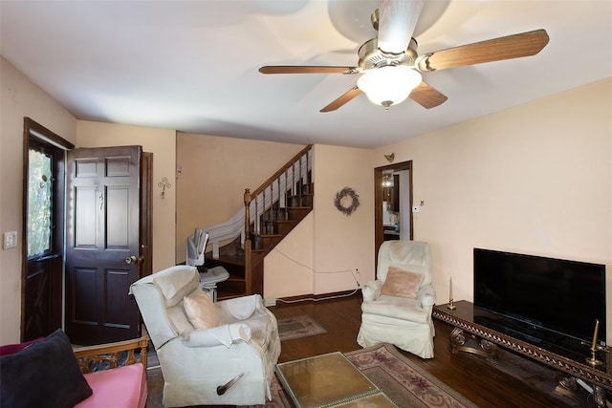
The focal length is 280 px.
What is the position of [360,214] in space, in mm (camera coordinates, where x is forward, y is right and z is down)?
(4777, 932, 178)

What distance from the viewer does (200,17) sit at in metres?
1.49

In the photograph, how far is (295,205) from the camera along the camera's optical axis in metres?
4.64

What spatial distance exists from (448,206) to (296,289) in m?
2.48

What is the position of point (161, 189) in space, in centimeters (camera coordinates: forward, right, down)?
(360, -185, -18)

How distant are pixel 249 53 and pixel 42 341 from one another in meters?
1.97

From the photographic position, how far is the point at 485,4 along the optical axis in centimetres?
139

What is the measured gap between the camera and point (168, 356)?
1918mm

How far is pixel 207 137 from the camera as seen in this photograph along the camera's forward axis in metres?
4.58

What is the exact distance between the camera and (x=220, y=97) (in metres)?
2.59

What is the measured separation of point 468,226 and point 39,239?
14.5ft

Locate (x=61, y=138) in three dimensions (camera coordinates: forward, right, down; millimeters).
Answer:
(2756, -2388, -645)

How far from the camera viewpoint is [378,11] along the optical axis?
54.3 inches

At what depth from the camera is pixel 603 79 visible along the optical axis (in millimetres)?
2225

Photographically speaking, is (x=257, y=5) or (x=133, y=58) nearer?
(x=257, y=5)

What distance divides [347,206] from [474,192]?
1.92m

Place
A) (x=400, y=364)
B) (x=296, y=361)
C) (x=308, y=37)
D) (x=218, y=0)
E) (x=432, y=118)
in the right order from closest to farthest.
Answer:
(x=218, y=0)
(x=308, y=37)
(x=296, y=361)
(x=400, y=364)
(x=432, y=118)

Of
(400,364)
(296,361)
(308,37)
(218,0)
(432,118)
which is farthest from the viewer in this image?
(432,118)

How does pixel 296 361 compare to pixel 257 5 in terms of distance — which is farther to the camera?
pixel 296 361

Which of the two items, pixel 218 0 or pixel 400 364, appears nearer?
pixel 218 0

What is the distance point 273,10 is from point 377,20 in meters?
0.52

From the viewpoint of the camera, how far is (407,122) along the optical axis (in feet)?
11.0

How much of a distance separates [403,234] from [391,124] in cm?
274
